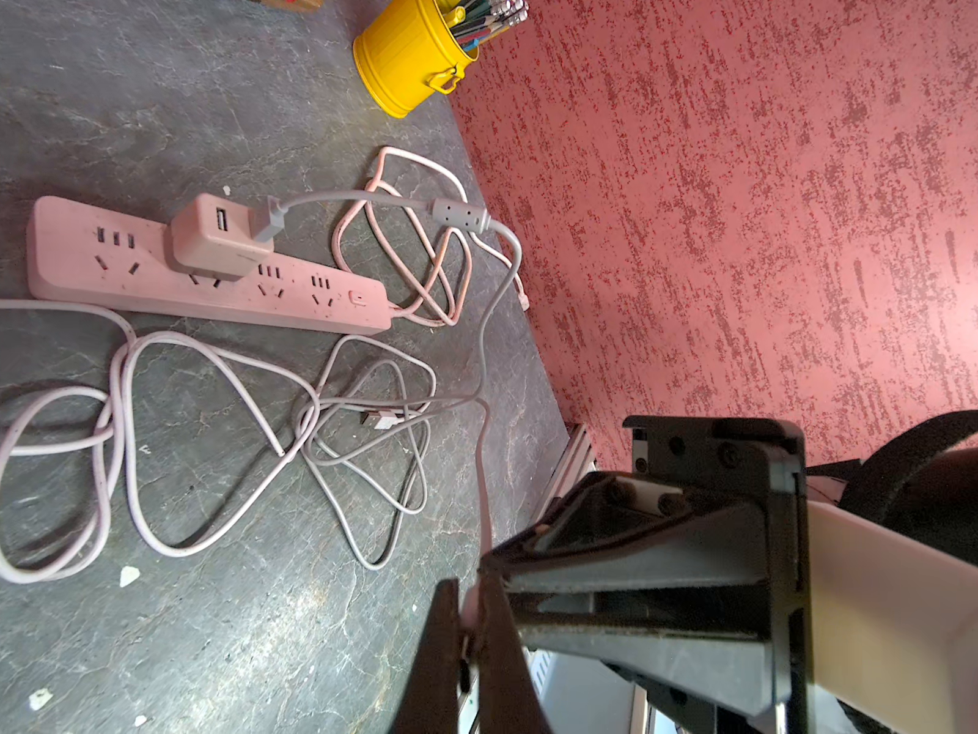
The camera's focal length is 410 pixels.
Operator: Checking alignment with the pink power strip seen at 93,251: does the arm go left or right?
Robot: Left
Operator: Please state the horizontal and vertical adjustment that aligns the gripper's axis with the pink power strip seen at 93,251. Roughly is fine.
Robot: Left by 0.19 meters; up by 0.04 meters
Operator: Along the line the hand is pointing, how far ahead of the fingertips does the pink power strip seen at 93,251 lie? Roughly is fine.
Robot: ~0.15 meters
